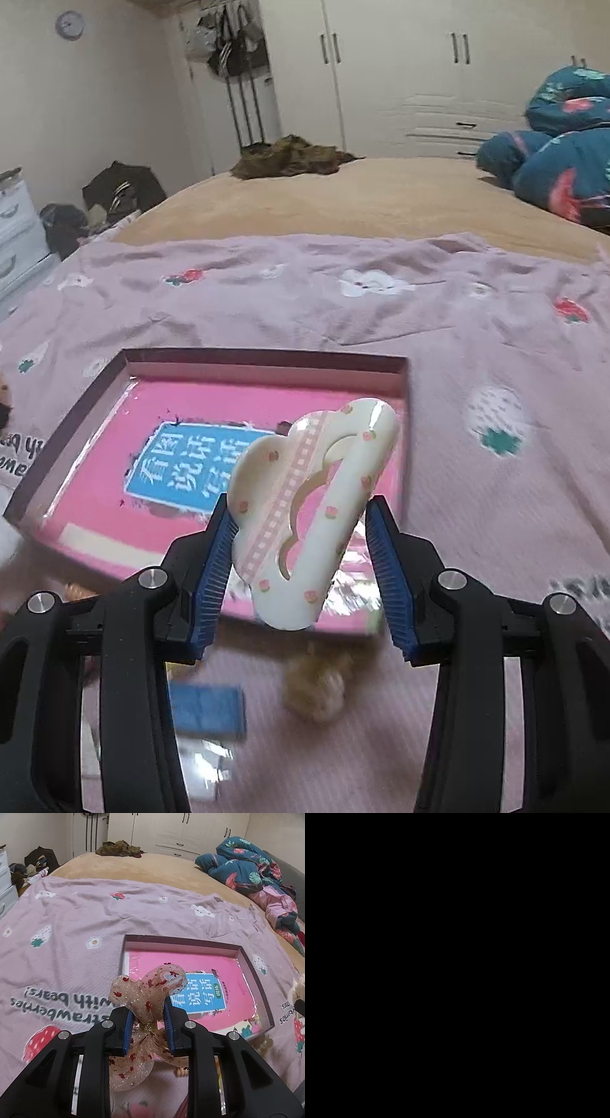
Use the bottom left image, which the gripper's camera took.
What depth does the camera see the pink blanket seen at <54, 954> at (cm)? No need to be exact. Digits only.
25
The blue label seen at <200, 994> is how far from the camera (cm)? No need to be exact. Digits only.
26
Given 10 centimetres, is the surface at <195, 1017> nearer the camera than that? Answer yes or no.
no
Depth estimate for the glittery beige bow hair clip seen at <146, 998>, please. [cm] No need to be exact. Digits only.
11
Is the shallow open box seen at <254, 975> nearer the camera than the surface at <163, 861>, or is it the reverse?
shallow open box seen at <254, 975>
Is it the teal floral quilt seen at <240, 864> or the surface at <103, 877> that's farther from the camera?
teal floral quilt seen at <240, 864>
